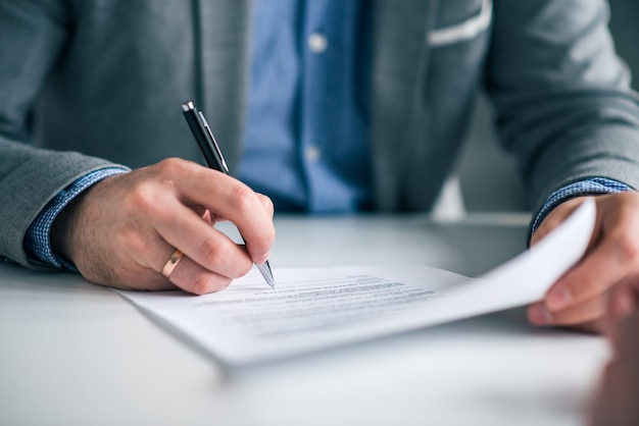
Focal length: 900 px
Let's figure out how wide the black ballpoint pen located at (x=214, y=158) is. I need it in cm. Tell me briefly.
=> Close to 1.0 cm.
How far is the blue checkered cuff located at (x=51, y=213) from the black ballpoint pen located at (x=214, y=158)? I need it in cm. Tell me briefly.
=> They're about 10.9 cm apart.
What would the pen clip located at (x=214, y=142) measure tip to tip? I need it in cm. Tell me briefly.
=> That's around 4.2 cm.
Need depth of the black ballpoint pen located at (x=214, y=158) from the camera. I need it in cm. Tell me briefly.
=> I'd say 54.5 cm.
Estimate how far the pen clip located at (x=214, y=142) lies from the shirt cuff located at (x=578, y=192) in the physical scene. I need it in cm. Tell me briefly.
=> That's roughly 22.9 cm.
